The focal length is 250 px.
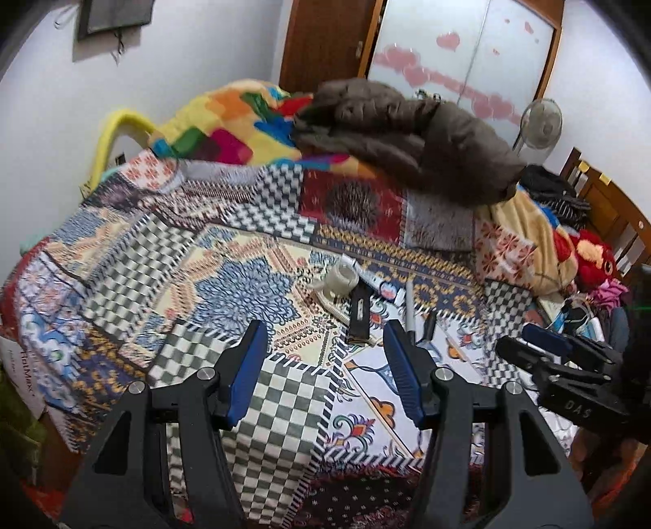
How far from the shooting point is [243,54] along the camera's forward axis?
1474 millimetres

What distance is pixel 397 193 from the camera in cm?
46.0

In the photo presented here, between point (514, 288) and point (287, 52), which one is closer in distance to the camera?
point (514, 288)

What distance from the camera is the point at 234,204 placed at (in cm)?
41.6

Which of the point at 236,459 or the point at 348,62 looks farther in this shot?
the point at 348,62

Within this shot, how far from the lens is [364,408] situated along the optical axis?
22.3 centimetres

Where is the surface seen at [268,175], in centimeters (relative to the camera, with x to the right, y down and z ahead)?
(-11.8, -17.8, 48.6)

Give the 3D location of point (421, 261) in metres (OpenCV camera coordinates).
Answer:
(0.155, -0.002, 0.386)

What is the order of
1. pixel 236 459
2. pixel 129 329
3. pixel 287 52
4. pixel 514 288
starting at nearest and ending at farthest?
1. pixel 236 459
2. pixel 129 329
3. pixel 514 288
4. pixel 287 52

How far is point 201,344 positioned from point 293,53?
9.441 feet

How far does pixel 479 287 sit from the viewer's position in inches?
16.38

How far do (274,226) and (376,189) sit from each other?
0.21 meters

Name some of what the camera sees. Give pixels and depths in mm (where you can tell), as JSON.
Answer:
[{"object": "patchwork bedspread", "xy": [228, 285], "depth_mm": 297}, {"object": "pale tape roll", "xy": [344, 279], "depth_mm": 294}, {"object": "red plush toy", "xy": [594, 261]}, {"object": "colourful blanket", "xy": [228, 118], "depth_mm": 554}, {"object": "black pen", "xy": [429, 326], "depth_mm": 295}, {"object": "grey pen", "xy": [410, 305], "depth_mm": 311}]

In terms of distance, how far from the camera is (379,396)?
0.23 meters

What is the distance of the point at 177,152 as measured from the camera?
0.53 metres

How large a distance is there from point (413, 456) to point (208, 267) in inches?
13.42

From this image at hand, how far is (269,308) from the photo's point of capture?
0.29 metres

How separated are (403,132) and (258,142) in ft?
1.15
